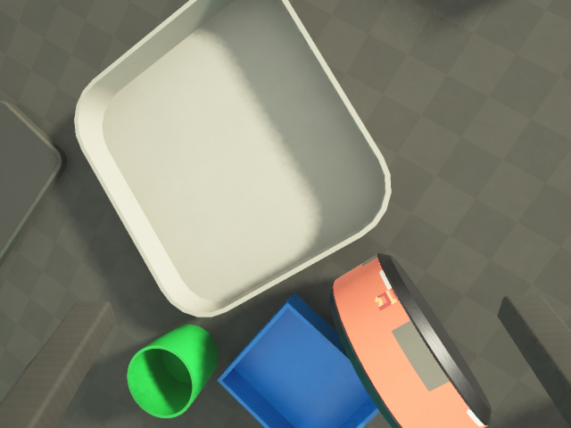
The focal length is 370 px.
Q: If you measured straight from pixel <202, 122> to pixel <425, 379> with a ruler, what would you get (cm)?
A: 18.6 centimetres.
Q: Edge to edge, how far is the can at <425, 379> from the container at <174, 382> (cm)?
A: 9.3 centimetres.
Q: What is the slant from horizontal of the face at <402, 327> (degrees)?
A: 27 deg.
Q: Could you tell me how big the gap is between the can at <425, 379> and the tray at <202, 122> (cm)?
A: 1.3 centimetres.
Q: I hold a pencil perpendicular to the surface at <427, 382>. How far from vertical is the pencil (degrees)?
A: 2 deg.
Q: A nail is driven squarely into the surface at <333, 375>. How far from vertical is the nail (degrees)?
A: 0 deg.
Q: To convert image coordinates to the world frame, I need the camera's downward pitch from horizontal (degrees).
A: 76 deg.
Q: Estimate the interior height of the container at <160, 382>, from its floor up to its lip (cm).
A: 3.3 centimetres.
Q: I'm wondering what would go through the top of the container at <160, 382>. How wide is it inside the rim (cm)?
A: 4.0 centimetres.
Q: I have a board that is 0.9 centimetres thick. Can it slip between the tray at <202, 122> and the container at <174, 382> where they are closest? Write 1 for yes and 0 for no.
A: 1
